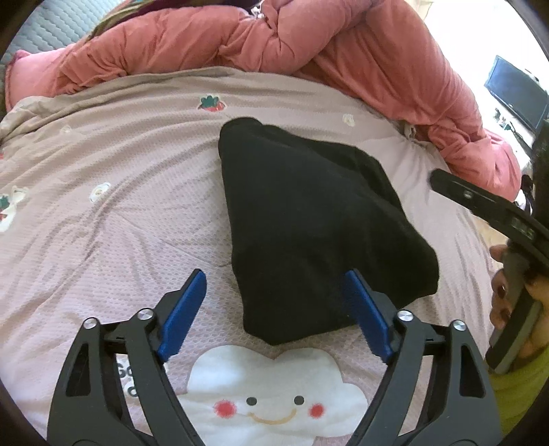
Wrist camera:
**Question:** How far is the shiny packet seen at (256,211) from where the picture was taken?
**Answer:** This photo doesn't show any shiny packet.

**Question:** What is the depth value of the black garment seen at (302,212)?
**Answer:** 14 centimeters

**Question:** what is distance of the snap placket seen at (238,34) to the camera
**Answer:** I don't see any snap placket in this image.

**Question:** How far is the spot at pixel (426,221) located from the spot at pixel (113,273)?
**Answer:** 41 centimeters

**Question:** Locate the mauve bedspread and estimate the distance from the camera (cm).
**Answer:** (120,205), 18 centimeters

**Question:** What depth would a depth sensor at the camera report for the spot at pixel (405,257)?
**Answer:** 15 centimeters

